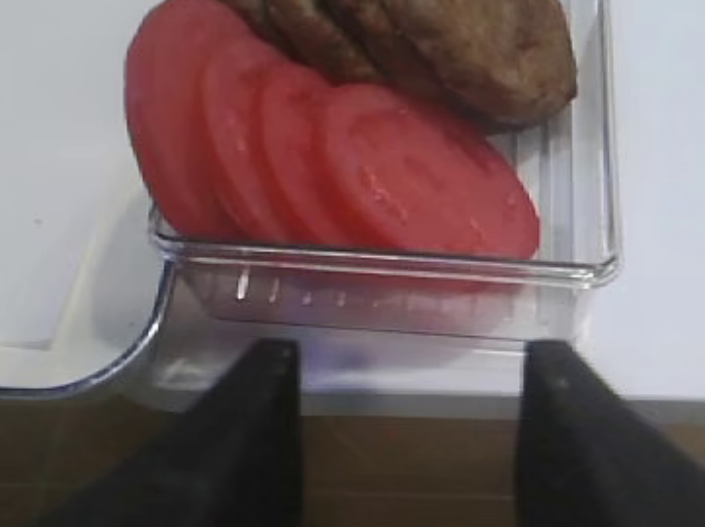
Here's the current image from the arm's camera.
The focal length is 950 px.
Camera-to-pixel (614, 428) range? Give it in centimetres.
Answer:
9.3
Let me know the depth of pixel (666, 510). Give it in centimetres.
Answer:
7.7
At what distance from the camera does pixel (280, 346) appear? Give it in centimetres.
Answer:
11.7
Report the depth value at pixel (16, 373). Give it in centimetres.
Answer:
29.8
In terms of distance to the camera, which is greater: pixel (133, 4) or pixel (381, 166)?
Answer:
pixel (133, 4)
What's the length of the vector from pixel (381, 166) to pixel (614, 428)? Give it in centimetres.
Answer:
20.3
